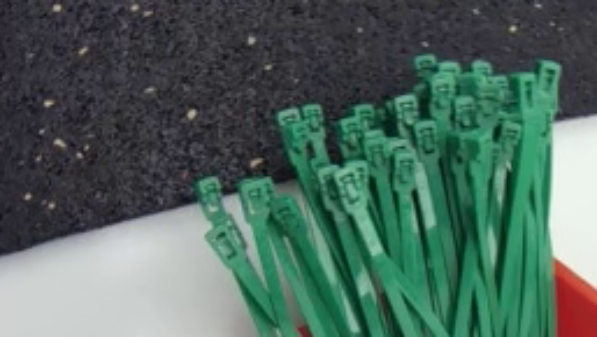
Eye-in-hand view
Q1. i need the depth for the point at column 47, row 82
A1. 9.2 inches

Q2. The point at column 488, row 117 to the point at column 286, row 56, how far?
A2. 4.6 inches

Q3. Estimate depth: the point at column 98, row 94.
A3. 9.4 inches

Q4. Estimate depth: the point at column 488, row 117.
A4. 6.9 inches

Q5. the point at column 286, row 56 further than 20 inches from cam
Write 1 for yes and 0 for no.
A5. 0

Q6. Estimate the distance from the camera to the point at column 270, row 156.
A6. 9.8 inches

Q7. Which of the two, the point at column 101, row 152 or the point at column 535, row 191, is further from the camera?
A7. the point at column 101, row 152

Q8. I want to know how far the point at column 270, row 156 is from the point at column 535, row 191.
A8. 4.8 inches

